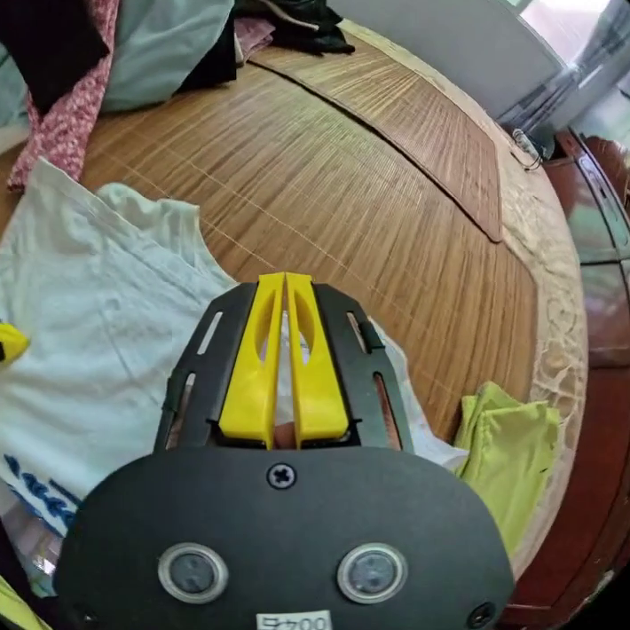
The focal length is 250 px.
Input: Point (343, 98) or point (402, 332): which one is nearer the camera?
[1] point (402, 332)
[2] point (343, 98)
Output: [1] point (402, 332)
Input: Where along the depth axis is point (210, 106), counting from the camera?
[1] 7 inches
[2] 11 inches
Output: [2] 11 inches
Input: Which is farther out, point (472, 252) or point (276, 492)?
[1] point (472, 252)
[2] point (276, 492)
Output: [1] point (472, 252)
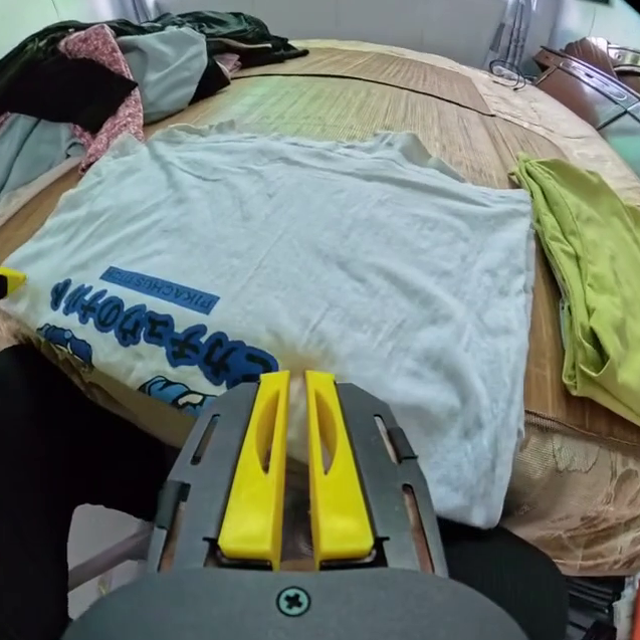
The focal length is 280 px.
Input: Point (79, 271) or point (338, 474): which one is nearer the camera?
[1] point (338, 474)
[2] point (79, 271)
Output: [1] point (338, 474)
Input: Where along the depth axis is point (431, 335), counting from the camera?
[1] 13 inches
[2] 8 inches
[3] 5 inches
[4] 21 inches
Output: [2] 8 inches
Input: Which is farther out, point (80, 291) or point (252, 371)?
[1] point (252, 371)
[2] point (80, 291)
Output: [2] point (80, 291)
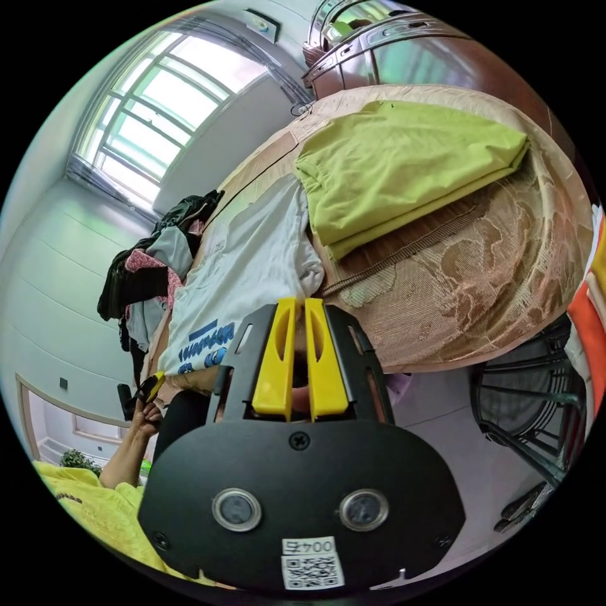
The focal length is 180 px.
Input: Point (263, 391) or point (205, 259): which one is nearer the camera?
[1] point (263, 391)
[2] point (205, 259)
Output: [1] point (263, 391)
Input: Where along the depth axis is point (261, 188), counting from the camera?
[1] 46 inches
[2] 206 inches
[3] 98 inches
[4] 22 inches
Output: [4] 22 inches
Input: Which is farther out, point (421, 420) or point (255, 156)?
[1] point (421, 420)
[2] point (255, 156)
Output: [2] point (255, 156)
